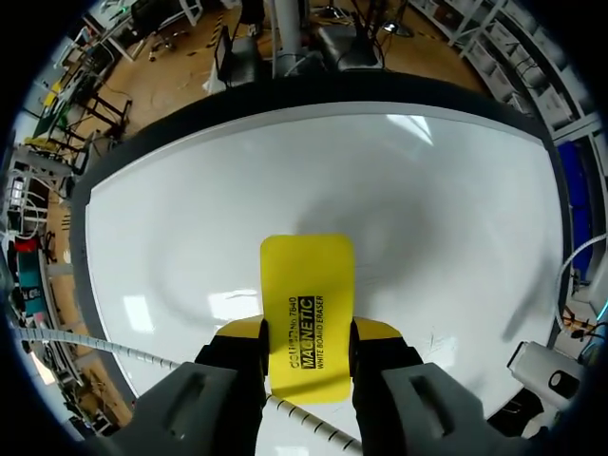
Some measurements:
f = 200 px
> Please determine whether point (408, 161) is closer to the camera than the yellow eraser located at (306, 275). Write 1 for yes and 0 for no.
0
> Please tell me the depth of point (246, 273) as seen from the camera.
About 15.7 centimetres.
> How far off is point (192, 270) from whoever took this picture?
About 15.8 centimetres.
> Taking depth into account, what's the distance between the yellow eraser located at (306, 275) and point (201, 327)?
About 13.8 centimetres.
> Work out how far point (314, 96) is from the camera's viewpoint.
About 16.4 centimetres.
> What's the z-distance of point (201, 327) from the camera?
About 15.7 centimetres.
> camera to point (393, 90) distance pls
About 16.3 centimetres.
